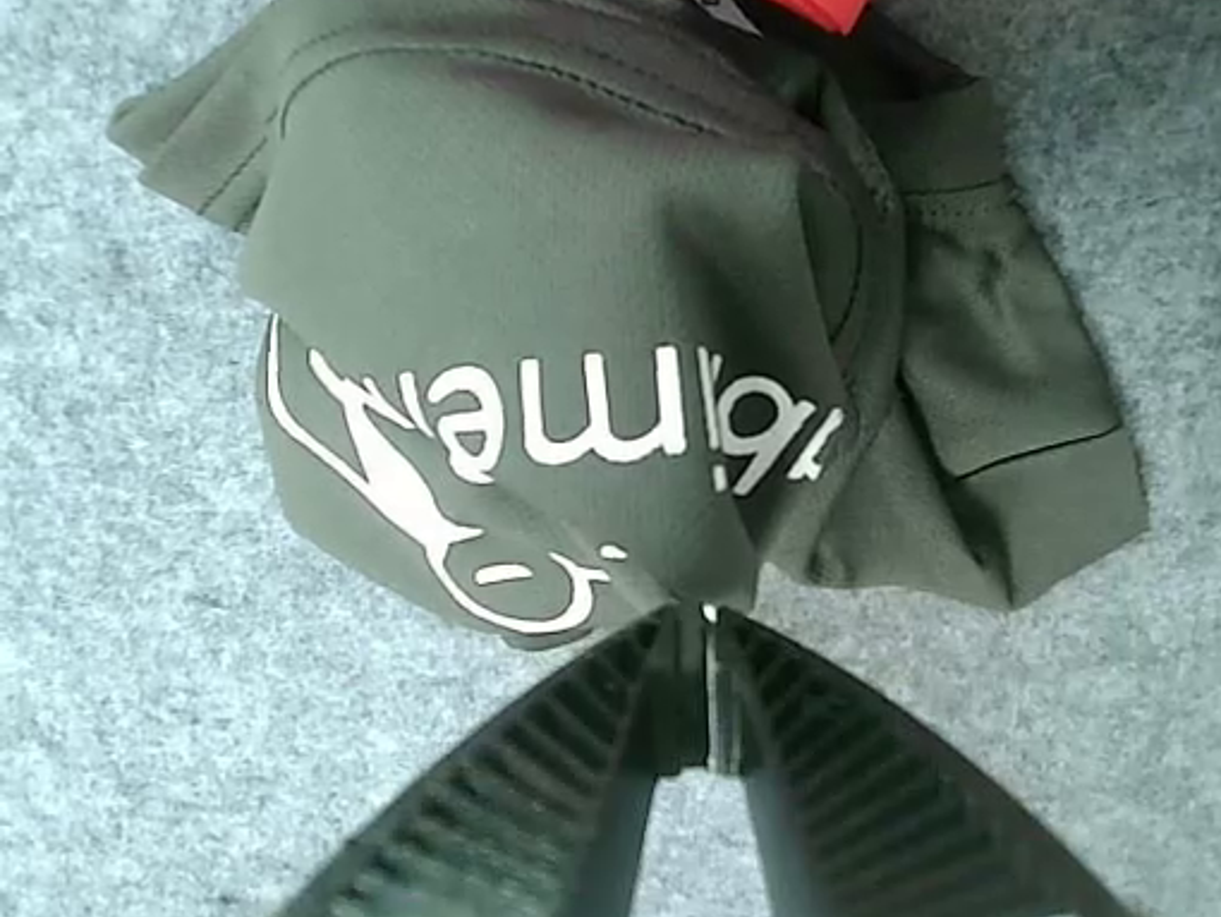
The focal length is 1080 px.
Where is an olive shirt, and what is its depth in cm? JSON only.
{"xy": [573, 353], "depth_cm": 12.8}
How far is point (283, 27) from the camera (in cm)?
17.2
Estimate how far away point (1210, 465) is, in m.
0.211
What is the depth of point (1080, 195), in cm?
20.0
